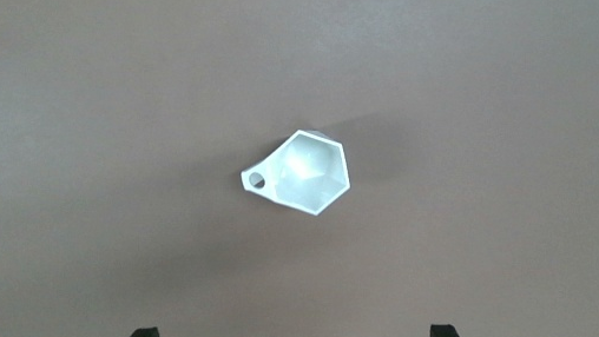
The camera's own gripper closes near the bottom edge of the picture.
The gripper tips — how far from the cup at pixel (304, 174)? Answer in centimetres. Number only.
36.3
